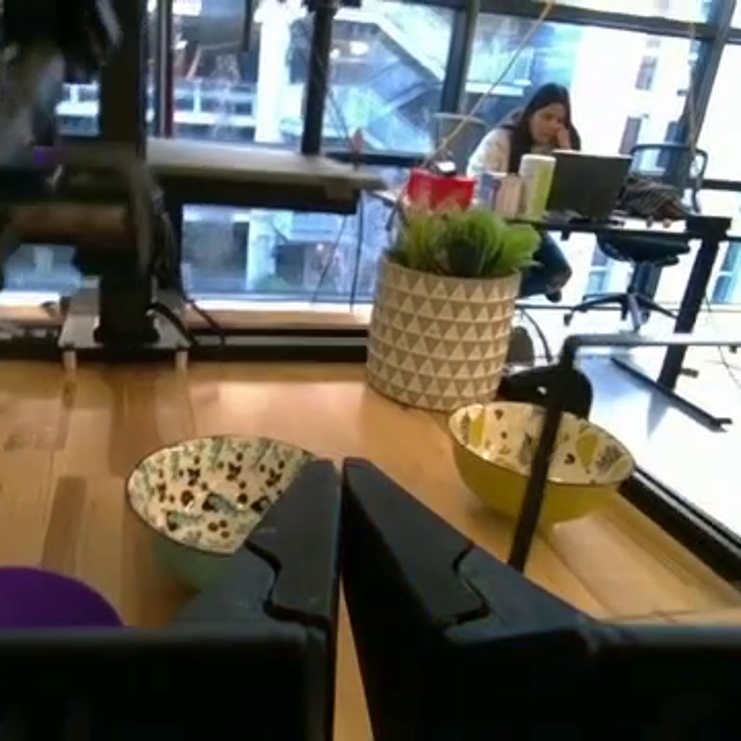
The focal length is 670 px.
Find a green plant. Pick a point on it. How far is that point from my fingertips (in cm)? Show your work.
Where the fingertips would meet: at (343, 486), depth ≈ 10.9 cm
Green plant: at (453, 243), depth ≈ 59.4 cm
Forward = object depth - fingertip depth = 59.4 - 10.9 = 48.5 cm
Right of the fingertips ≈ 14.5 cm
Down from the fingertips ≈ -13.4 cm
Distance = √(forward² + right² + down²) = √(48.5² + 14.5² + (-13.4)²) = 52.4 cm
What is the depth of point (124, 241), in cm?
26.7
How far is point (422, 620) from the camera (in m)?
0.062
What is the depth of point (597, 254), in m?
3.534
